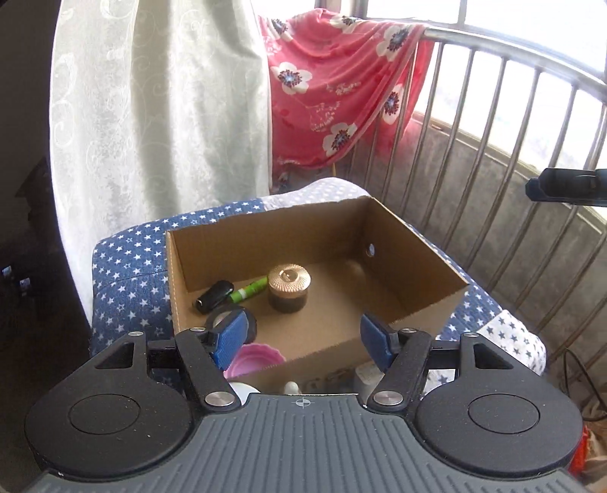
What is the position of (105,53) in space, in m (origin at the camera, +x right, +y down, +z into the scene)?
(-0.337, -0.333, 0.304)

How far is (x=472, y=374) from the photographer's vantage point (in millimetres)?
65

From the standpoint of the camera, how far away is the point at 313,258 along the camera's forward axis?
1.486 ft

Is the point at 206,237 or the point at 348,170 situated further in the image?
the point at 348,170

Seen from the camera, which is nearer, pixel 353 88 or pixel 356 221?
pixel 356 221

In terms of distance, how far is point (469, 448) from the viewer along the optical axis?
1.60 inches

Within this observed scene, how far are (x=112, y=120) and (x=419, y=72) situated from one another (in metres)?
1.197

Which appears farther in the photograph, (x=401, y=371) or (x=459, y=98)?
(x=459, y=98)

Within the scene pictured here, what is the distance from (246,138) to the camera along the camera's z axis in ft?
3.604

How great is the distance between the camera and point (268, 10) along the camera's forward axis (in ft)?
4.014

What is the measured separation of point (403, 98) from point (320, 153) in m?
0.520

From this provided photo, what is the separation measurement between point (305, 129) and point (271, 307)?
1.215m

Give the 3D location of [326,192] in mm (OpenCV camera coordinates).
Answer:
(53, -136, 663)

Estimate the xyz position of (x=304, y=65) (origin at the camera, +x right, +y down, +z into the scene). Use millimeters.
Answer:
(-2, -974, 1279)

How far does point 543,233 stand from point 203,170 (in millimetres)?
1341

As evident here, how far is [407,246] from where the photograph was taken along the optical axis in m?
0.385

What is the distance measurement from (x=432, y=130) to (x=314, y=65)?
70.3cm

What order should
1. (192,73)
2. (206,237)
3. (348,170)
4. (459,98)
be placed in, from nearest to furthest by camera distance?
(206,237), (192,73), (459,98), (348,170)

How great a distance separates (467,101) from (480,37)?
28.5 centimetres

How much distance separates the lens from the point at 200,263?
0.369 meters

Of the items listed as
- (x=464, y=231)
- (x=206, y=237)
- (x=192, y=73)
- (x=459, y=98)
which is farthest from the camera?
(x=464, y=231)

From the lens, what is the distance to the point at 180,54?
67.2cm

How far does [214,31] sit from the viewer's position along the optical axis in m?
0.764
